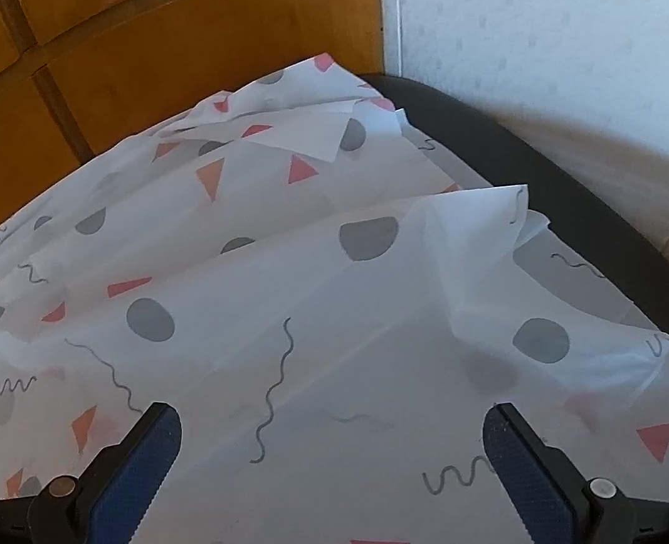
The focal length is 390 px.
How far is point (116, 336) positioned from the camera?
213 millimetres

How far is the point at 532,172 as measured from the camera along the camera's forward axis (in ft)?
0.995

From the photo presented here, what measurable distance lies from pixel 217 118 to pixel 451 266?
26.2 centimetres

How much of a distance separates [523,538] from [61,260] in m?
0.362

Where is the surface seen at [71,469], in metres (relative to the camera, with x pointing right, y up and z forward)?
(-0.169, -0.123, 0.179)

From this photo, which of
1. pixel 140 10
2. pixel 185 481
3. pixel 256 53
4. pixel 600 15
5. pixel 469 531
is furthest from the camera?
pixel 256 53

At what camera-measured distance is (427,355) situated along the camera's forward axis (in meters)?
0.206

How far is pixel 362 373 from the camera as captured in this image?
0.670 ft

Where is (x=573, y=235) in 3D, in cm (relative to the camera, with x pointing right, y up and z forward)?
(18.3, 3.0, 25.5)

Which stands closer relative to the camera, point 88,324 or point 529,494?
point 529,494

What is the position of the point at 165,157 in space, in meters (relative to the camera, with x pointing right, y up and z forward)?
(-0.160, 0.111, 0.333)

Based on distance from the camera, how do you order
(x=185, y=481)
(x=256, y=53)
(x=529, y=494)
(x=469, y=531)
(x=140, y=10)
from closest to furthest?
(x=529, y=494)
(x=469, y=531)
(x=185, y=481)
(x=140, y=10)
(x=256, y=53)

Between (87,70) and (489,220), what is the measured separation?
0.372 m

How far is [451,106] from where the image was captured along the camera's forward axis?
370 mm

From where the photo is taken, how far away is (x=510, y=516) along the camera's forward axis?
0.149 meters

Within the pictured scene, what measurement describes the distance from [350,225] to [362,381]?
0.083m

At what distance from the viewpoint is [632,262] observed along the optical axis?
0.764 ft

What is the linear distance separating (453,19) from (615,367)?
0.371 m

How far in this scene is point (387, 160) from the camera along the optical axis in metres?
0.309

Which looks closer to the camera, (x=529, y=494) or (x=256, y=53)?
(x=529, y=494)

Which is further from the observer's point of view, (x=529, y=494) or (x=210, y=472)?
(x=210, y=472)

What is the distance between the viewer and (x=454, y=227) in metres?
0.189

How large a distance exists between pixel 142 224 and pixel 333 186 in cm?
15.3
